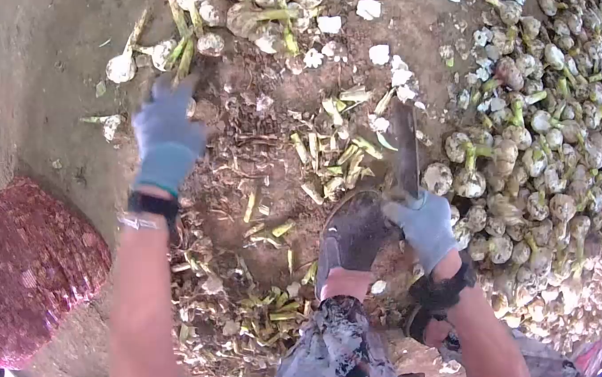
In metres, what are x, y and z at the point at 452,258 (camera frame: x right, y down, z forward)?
(0.185, 0.081, 0.288)

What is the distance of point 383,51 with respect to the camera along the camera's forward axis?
15.80 inches

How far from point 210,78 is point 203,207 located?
0.232m

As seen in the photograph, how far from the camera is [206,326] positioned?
514mm

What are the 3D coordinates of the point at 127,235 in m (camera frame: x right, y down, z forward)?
(-0.189, 0.048, 0.254)

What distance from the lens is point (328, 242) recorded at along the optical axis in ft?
1.541

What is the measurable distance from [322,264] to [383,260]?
0.457ft

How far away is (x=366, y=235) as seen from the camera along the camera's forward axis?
0.467m

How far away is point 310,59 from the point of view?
1.336 ft

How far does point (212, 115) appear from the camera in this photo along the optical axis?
0.437 meters

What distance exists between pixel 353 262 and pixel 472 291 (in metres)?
0.238

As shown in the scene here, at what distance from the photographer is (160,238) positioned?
0.917 feet

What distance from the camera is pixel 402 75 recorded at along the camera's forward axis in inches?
16.12

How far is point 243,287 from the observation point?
1.694 feet

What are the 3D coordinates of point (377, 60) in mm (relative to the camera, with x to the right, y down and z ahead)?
(128, -214, 409)

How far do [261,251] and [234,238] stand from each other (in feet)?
0.191

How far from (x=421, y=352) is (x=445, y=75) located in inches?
28.05

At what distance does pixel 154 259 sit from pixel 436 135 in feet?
1.605
